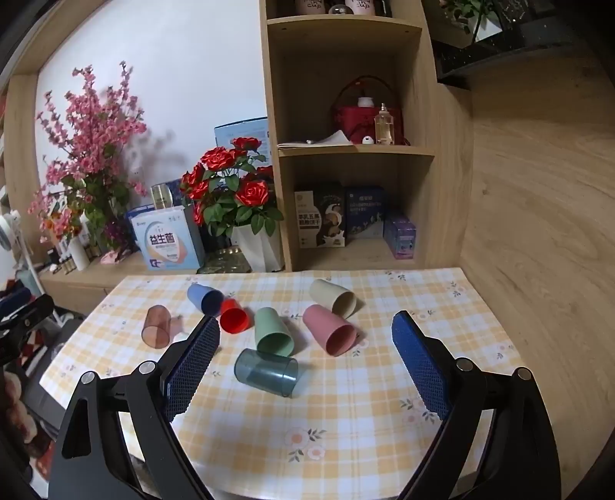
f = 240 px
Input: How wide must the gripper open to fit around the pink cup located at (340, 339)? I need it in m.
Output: roughly 0.060 m
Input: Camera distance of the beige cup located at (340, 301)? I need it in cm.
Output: roughly 53.2 cm
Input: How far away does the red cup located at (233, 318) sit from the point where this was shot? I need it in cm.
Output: roughly 50.7 cm
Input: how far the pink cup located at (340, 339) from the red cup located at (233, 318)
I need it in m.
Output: roughly 0.239 m
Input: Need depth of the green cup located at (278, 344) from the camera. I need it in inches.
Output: roughly 17.7 in
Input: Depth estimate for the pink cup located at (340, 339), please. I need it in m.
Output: roughly 0.445 m
